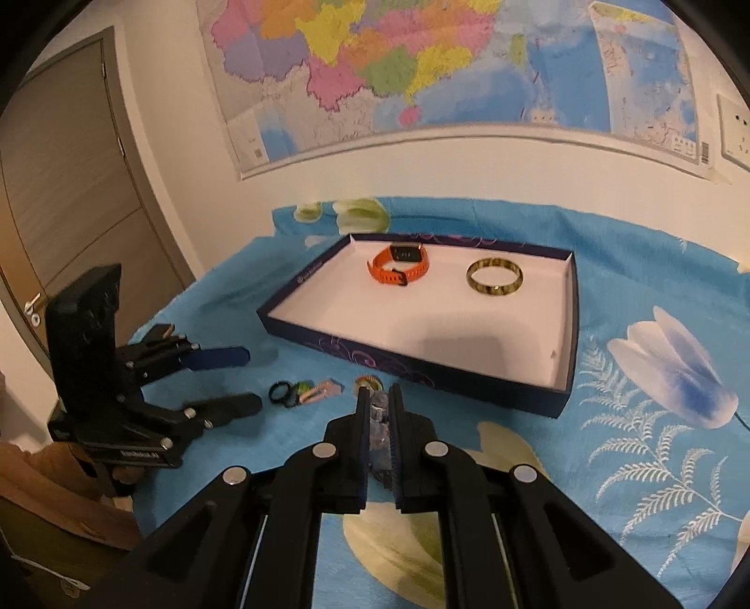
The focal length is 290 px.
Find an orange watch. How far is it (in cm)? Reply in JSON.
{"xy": [397, 252], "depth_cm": 35.0}
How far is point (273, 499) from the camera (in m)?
0.055
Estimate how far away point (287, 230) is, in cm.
61.0
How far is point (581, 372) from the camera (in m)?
0.180
